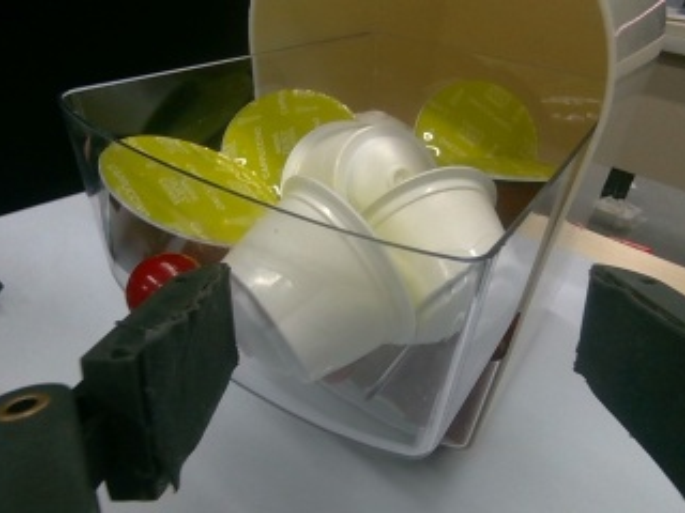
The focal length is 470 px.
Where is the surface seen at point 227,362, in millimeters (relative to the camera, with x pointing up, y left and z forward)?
(-21, 22, 91)

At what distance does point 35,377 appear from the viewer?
0.252m

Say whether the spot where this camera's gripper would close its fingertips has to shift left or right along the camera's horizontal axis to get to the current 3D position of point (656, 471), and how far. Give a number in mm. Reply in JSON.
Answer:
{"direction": "right", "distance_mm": 141}

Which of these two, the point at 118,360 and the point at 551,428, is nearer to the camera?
the point at 118,360

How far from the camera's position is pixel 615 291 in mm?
82

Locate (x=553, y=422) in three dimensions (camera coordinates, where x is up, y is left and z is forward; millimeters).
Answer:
(-88, -112, 241)

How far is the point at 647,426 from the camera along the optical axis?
76 mm

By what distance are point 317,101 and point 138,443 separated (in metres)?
0.166

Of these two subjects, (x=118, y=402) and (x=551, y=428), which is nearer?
(x=118, y=402)

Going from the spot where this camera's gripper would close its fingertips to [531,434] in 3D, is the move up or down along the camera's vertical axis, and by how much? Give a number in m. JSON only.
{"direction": "down", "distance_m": 0.086}

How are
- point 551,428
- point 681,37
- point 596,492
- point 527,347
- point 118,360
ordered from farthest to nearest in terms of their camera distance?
1. point 681,37
2. point 527,347
3. point 551,428
4. point 596,492
5. point 118,360

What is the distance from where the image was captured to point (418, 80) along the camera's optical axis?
277 millimetres

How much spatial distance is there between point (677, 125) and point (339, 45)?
1476mm

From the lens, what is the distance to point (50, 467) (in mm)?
50

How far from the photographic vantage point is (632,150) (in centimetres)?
140.1

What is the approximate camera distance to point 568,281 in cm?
34.7

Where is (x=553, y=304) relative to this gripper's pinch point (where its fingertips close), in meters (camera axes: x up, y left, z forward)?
(-0.028, -0.135, 0.211)

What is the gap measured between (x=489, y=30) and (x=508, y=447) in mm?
226

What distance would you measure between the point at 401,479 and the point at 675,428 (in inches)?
6.41

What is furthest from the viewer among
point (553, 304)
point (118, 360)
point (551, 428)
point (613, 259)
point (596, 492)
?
point (613, 259)

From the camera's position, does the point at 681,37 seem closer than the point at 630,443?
No

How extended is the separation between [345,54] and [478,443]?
0.203 m

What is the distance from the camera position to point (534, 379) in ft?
0.871

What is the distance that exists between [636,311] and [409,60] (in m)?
0.228

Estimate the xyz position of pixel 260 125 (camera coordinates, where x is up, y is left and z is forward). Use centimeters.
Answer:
(5.4, 3.4, 19.3)

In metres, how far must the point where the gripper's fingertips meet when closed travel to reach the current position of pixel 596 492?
0.178

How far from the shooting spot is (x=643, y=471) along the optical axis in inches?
8.68
